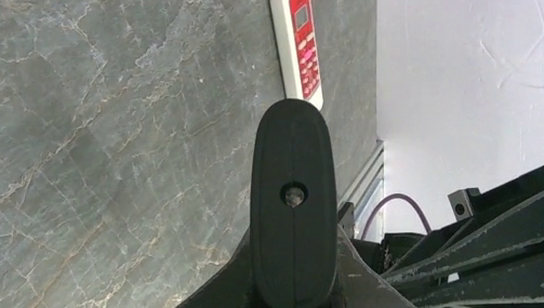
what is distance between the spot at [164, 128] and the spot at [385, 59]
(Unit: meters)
0.542 meters

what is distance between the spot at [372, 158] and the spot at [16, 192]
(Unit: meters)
0.616 meters

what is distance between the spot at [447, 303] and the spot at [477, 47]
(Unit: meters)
0.603 meters

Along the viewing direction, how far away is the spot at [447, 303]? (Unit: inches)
7.1 inches

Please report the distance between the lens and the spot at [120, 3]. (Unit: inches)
9.7 inches

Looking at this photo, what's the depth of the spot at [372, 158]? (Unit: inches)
29.8 inches

